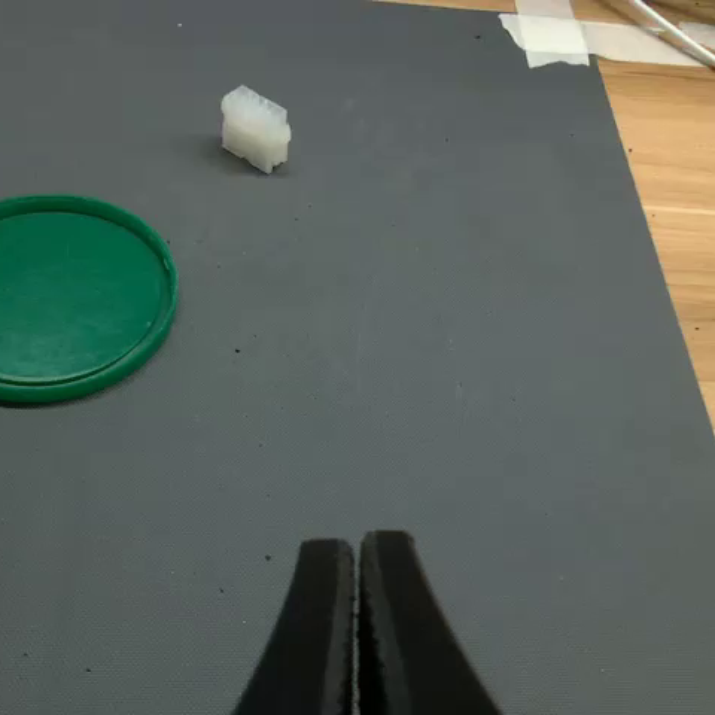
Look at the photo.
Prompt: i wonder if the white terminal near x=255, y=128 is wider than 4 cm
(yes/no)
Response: No

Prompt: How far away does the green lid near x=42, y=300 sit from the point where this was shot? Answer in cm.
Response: 30 cm

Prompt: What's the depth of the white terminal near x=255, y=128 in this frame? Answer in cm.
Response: 34 cm

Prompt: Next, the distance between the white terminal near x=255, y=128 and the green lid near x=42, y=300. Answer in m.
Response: 0.10 m

